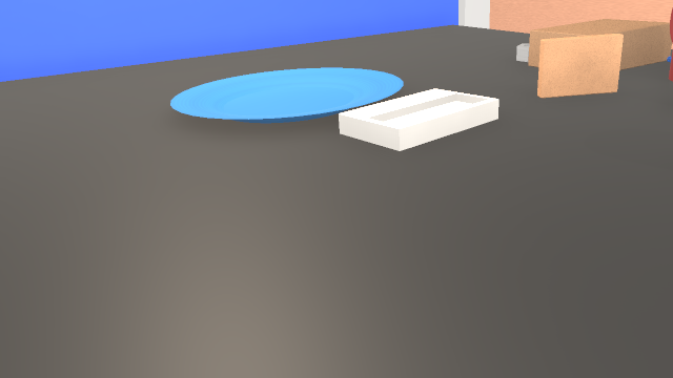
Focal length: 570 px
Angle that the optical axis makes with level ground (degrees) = 22 deg
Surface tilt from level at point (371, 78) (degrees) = 11 deg
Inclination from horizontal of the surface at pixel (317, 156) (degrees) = 0 deg
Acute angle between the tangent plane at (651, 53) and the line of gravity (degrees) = 0 deg
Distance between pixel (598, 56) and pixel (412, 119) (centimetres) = 19.0 cm
